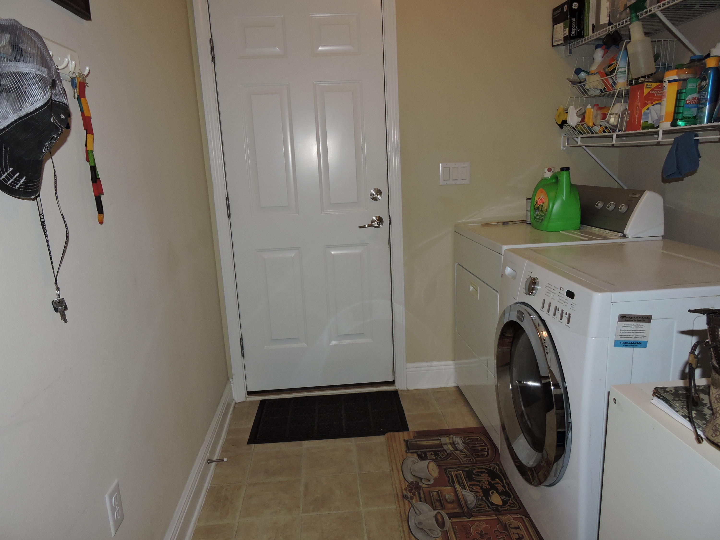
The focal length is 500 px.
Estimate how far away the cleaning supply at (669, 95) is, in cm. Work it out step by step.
Edges: (672, 69), (667, 128)
True size: about 22.5 cm
Apparent size = sqrt((672 - 667)^2 + (128 - 69)^2) = 59 px
Distance from the camera = focal length * true size / apparent size = 500 * 22.5 / 59 = 190.7 cm
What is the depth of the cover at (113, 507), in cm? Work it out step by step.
Edges: (116, 479), (113, 535)
True size: about 13.7 cm
Apparent size = sqrt((116 - 113)^2 + (535 - 479)^2) = 56 px
Distance from the camera = focal length * true size / apparent size = 500 * 13.7 / 56 = 122.3 cm
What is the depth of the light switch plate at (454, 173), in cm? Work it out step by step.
Edges: (439, 173), (469, 173)
True size: about 15.6 cm
Apparent size = 469 - 439 = 30 px
Distance from the camera = focal length * true size / apparent size = 500 * 15.6 / 30 = 260.0 cm
